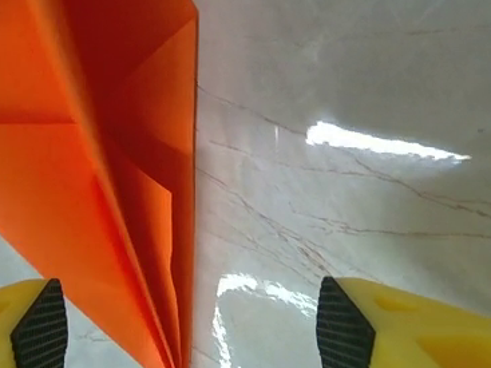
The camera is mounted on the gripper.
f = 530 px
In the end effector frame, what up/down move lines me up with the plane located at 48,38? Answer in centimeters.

Up: 3.1 cm.

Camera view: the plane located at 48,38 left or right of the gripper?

Left.

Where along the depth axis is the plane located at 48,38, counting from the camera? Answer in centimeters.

Approximately 12.8 cm.

